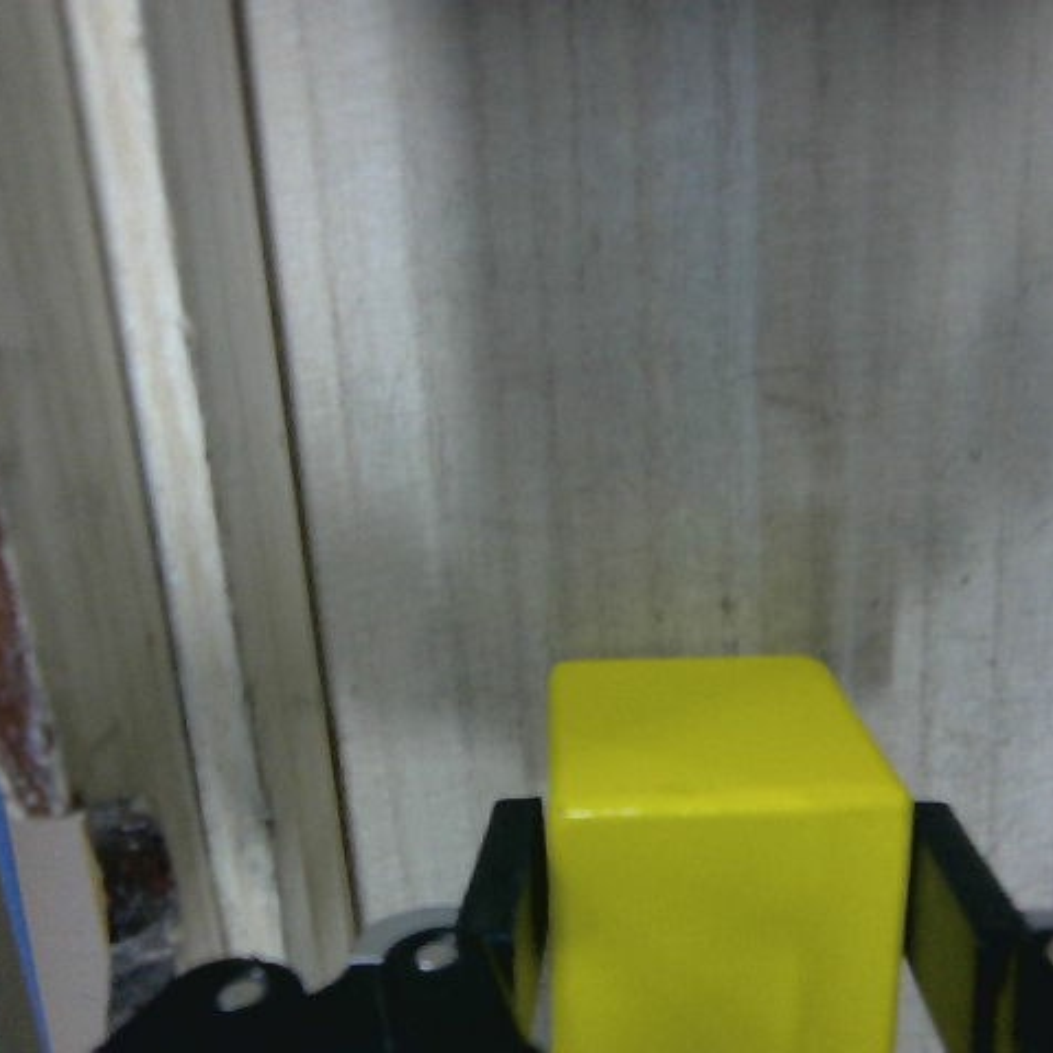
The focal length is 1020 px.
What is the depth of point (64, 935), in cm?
14.5
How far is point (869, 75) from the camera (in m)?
0.155
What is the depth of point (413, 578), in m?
0.171
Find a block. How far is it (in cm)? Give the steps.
Position in the image: (731, 812)
Edges: (549, 855), (907, 855)
Size in pixels = 907 - 549 = 358 px
True size ≈ 4.7 cm
Depth = focal length · true size / size in pixels = 1020 · 4.7 / 358 = 13.4 cm
